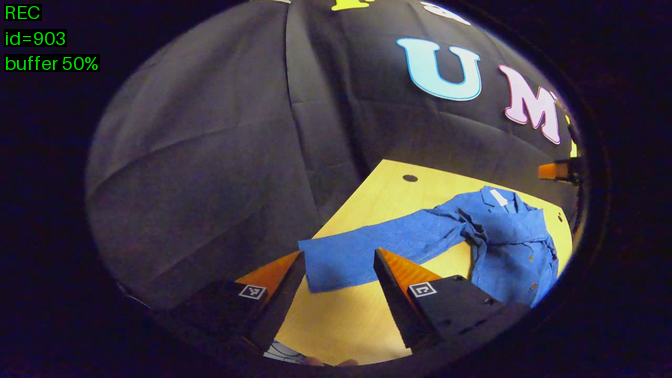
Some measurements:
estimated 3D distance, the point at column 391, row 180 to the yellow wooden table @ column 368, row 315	43.1 cm
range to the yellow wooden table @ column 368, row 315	17.4 cm
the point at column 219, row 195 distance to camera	45.4 cm
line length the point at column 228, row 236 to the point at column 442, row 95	94.3 cm
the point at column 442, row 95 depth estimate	39.5 cm
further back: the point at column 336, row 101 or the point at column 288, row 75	The point at column 336, row 101
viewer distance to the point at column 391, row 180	50.6 cm
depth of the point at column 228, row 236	49.7 cm
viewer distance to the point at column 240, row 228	53.1 cm
